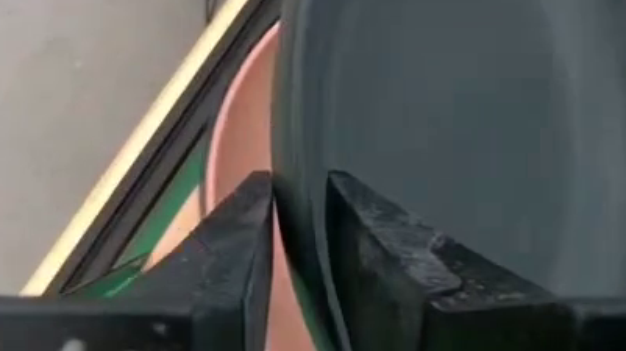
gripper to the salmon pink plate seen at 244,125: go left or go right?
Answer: left
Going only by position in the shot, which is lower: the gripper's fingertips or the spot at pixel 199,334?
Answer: The spot at pixel 199,334.
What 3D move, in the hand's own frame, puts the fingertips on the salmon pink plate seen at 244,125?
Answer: 1.6 cm left, 3.1 cm down, 12.5 cm forward.
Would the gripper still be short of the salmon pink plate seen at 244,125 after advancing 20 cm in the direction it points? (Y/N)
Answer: N.
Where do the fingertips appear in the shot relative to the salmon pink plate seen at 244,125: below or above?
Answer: Below.
